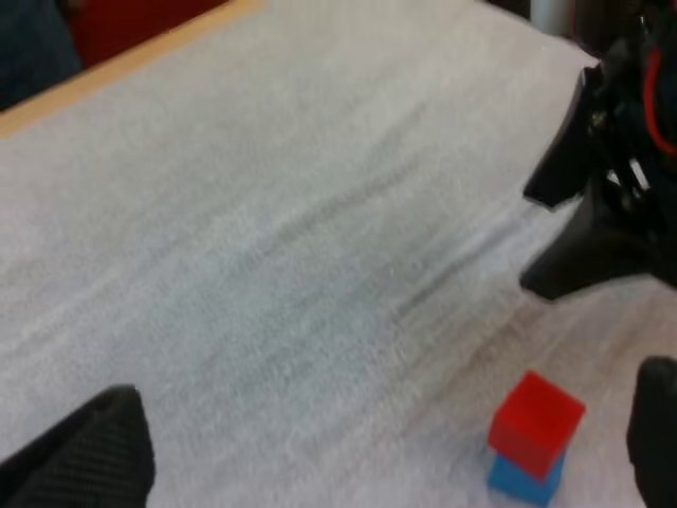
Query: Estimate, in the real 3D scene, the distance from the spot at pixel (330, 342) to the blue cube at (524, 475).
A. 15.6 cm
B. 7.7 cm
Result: A.
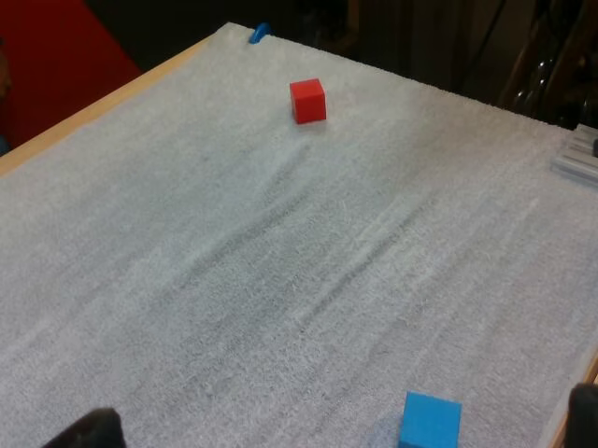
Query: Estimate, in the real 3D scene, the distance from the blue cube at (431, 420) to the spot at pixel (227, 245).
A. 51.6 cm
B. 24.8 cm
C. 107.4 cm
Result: B.
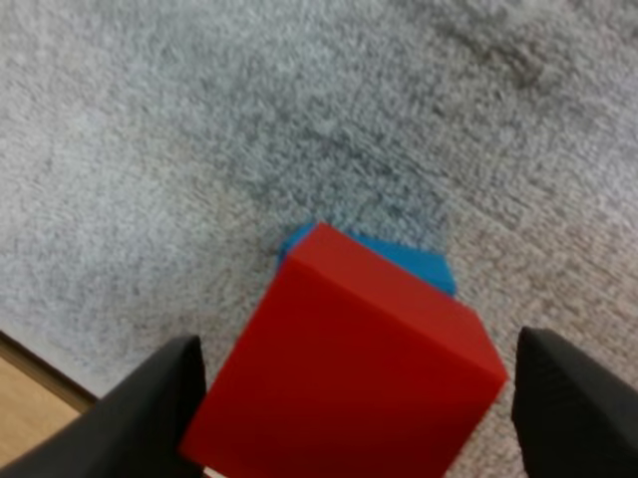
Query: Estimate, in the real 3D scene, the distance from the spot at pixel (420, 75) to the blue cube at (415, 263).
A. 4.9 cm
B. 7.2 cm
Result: A.
